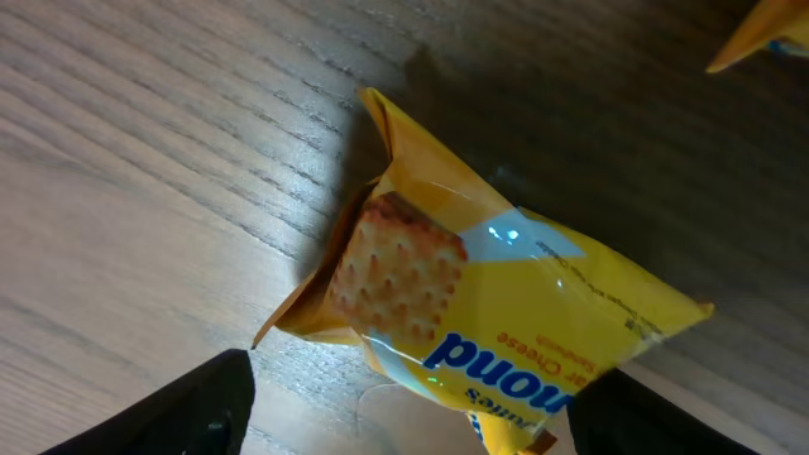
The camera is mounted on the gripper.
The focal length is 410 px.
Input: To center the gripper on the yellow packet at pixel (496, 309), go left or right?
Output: right
